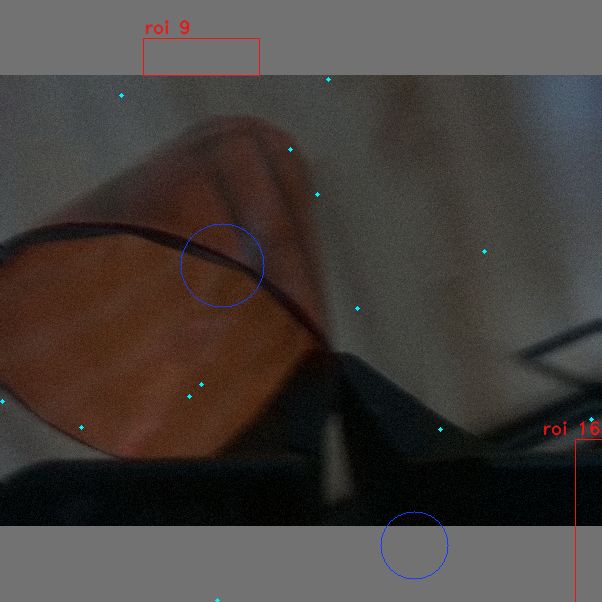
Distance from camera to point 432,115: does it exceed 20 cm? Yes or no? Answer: Yes.
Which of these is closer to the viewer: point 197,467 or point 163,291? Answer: Point 197,467.
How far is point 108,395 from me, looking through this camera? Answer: 13.5 cm.
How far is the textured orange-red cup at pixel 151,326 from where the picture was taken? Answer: 15.0 cm.
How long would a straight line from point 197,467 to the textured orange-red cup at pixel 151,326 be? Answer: 12.5 cm.
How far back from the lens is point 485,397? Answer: 36.9 cm.
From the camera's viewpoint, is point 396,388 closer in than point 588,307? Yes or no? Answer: Yes.
